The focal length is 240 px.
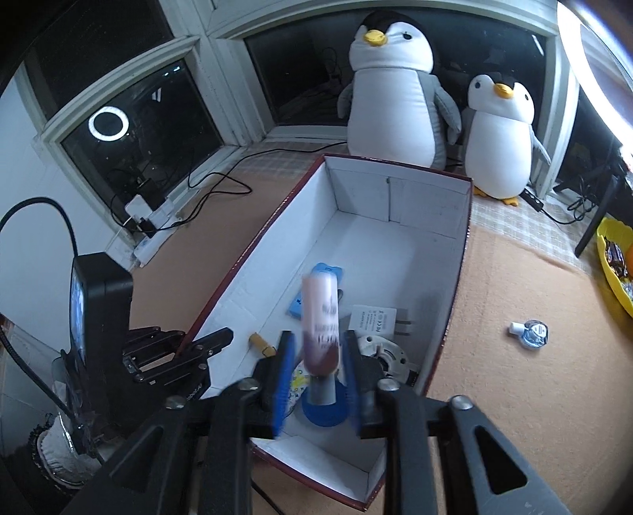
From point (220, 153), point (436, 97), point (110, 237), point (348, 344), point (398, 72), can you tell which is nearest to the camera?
point (348, 344)

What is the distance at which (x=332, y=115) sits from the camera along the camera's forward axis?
0.50 metres

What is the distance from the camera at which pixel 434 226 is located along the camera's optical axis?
0.30 metres

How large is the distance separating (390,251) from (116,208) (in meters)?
0.54

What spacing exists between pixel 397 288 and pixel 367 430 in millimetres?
235

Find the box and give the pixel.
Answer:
(461, 253)

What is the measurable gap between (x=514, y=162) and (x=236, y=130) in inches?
25.72

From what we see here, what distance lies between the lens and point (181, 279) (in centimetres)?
37.8

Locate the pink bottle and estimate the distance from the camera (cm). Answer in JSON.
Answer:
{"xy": [321, 317], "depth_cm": 11.9}

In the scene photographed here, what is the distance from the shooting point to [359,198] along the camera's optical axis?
0.33 m

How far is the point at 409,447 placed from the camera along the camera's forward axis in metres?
0.05

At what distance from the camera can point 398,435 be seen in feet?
0.18

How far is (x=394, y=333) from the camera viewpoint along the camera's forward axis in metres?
0.26

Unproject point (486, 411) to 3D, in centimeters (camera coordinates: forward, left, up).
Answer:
(18.0, -17.6, -14.2)

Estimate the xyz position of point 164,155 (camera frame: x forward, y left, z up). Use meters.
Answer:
(0.469, 0.383, 0.299)

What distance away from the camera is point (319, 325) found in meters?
0.12

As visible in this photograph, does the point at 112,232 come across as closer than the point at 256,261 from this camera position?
No

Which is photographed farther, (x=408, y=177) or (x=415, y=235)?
(x=415, y=235)

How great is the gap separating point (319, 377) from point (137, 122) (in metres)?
0.63
